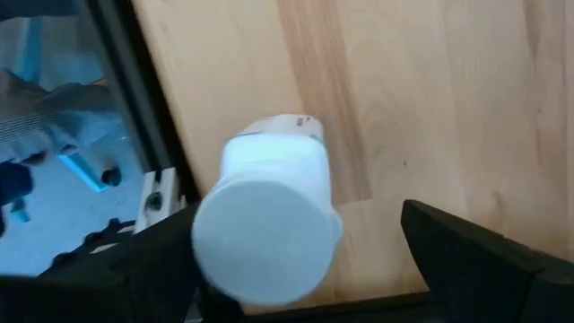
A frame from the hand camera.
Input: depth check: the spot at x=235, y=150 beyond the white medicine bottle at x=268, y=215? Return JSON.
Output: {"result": true}
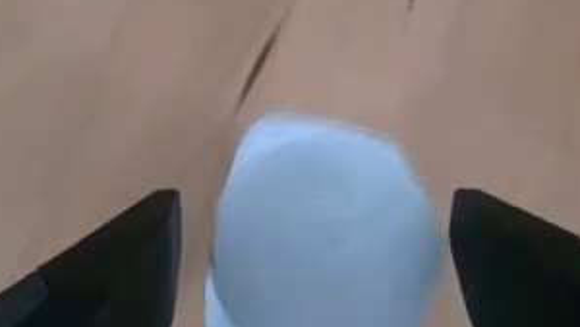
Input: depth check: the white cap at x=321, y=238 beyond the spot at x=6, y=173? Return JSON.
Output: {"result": false}
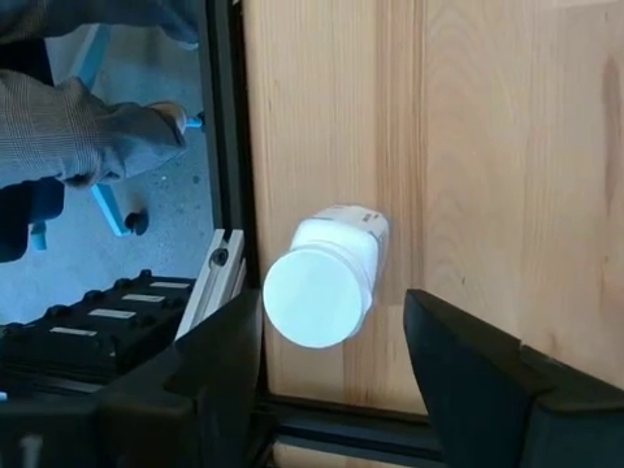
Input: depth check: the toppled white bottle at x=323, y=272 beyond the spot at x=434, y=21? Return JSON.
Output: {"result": false}
